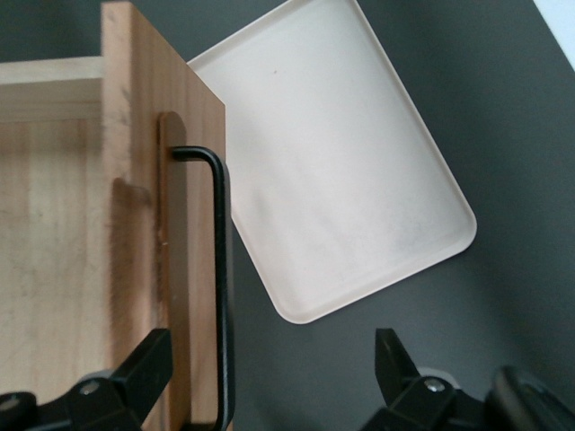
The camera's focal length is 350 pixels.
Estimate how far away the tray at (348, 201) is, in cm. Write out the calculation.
True size ~ 38.8 cm
Opposite edges: (254, 21), (386, 286)
Apparent size = sqrt((386 - 254)**2 + (286 - 21)**2) = 296 px
Depth = focal length * true size / apparent size = 350 * 38.8 / 296 = 45.9 cm
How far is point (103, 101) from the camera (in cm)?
15.8
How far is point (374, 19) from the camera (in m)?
0.43
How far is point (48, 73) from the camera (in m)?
0.18
